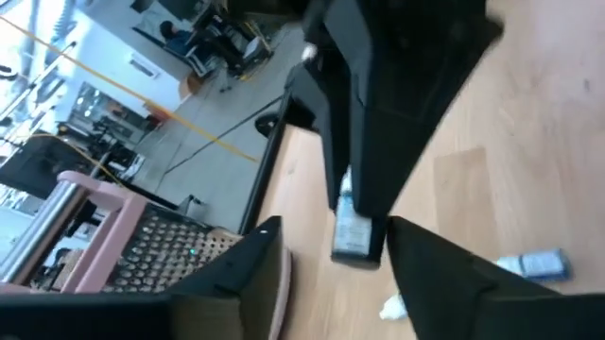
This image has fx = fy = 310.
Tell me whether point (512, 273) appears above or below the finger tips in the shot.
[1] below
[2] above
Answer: [1] below
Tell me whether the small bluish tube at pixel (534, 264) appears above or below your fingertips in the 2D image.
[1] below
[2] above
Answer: [1] below
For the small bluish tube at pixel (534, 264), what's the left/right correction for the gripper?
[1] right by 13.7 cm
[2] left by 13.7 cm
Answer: [1] right by 13.7 cm
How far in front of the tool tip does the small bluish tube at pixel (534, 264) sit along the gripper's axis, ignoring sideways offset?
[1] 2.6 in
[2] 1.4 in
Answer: [1] 2.6 in
